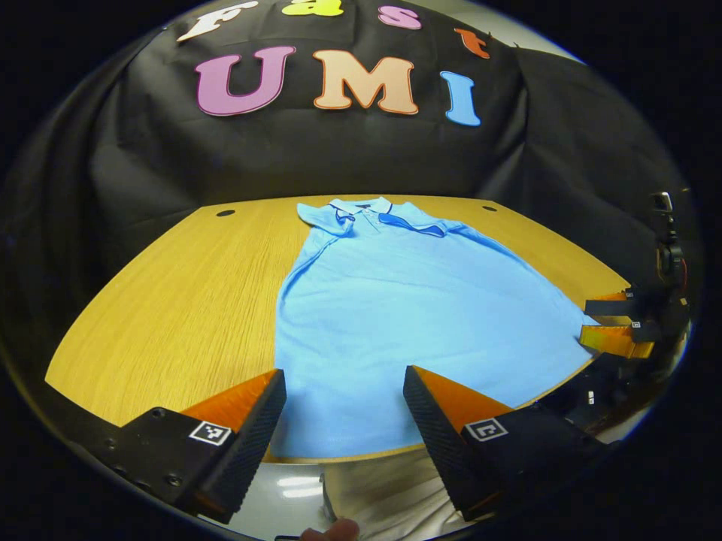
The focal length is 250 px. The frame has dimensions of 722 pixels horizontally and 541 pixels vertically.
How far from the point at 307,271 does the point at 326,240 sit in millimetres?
108

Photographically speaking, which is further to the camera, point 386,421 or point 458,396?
point 386,421

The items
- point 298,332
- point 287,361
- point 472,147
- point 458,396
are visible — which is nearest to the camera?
point 458,396

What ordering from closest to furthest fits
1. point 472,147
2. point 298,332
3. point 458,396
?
1. point 458,396
2. point 298,332
3. point 472,147

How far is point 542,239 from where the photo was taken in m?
0.484

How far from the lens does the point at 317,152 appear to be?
63.2cm

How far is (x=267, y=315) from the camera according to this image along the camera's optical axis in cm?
23.8

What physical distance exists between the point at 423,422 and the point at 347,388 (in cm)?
7.9

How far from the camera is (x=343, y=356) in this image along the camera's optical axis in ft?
0.637

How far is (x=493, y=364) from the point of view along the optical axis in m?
0.181

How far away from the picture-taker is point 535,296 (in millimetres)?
271

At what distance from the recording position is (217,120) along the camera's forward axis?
0.480m

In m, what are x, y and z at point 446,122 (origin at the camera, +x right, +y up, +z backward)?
(0.308, 0.581, -0.648)

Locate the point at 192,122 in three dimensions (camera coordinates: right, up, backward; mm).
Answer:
(-490, 517, -451)

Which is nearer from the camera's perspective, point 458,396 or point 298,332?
point 458,396

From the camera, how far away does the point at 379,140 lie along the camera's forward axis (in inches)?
25.59

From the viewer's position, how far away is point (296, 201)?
2.101 feet

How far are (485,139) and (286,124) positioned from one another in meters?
0.711

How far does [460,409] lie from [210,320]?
0.249 metres

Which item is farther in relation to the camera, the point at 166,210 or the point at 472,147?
the point at 472,147

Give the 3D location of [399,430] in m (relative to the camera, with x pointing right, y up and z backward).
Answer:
(0.030, -0.126, -0.132)

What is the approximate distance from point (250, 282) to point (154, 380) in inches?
7.41

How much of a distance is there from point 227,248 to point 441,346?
374mm
